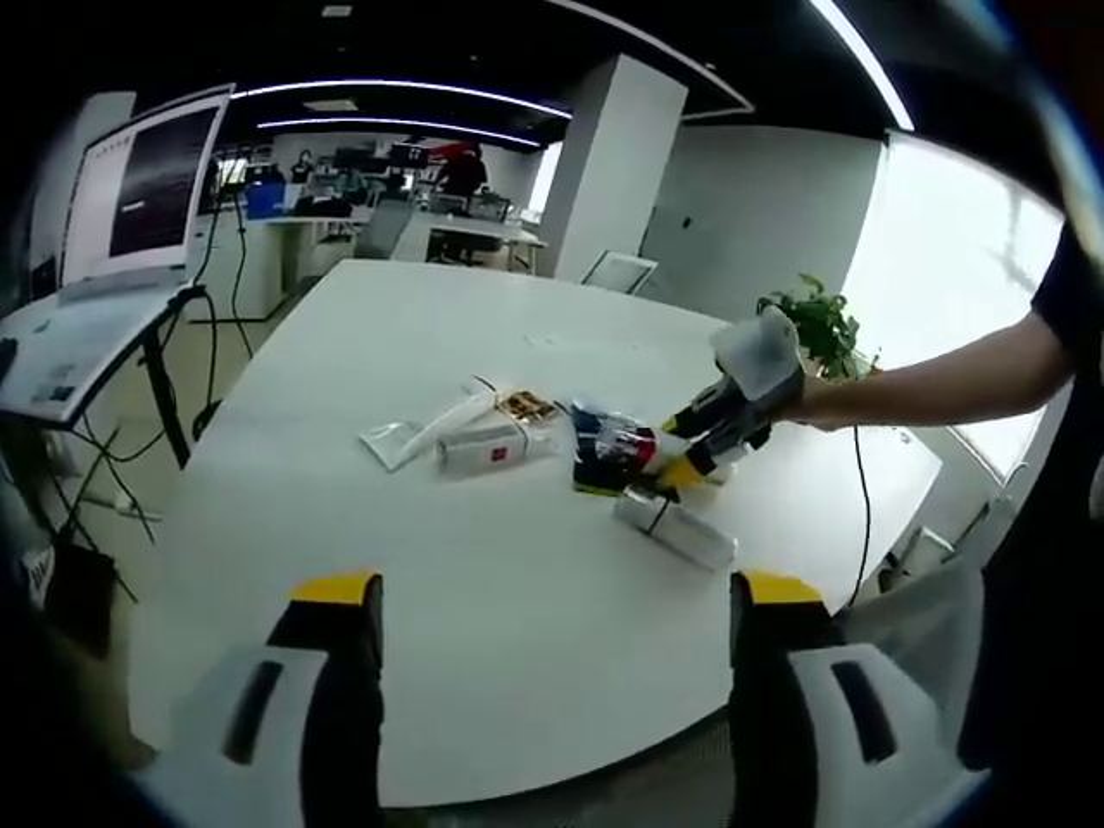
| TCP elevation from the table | 0.13 m. |
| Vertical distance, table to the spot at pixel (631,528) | 0.00 m. |
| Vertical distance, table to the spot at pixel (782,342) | 0.20 m. |
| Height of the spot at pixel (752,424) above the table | 0.12 m. |
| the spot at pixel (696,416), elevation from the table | 0.08 m. |
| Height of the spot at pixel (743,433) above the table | 0.11 m. |
